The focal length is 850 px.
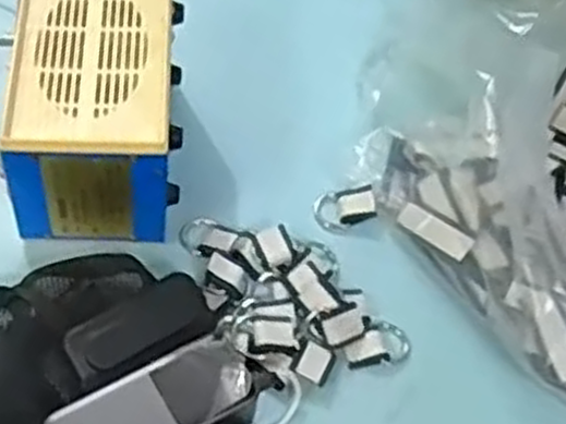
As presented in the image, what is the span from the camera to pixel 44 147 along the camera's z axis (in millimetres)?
522

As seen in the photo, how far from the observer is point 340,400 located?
1.922ft

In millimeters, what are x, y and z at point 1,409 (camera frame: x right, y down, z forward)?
(-184, 130, 531)

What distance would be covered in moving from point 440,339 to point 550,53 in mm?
214

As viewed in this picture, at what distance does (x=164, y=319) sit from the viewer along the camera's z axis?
1.821 feet

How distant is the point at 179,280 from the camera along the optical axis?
591 millimetres

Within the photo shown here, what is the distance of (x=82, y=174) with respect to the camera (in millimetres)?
553

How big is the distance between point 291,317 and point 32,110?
0.753 ft

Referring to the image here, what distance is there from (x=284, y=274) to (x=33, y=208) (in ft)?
0.61

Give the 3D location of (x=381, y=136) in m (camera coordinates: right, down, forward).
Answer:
(0.073, -0.058, 0.696)

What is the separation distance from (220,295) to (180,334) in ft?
0.20

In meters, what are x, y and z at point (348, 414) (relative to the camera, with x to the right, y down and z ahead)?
(0.041, 0.136, 0.580)

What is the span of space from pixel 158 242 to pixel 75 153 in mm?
121

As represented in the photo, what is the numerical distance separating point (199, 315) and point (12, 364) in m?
0.13

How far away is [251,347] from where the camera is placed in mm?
588

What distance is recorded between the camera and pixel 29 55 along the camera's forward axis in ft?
1.86

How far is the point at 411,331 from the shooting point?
62.9cm

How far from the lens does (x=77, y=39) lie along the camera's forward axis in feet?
1.92

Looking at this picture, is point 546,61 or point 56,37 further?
point 546,61
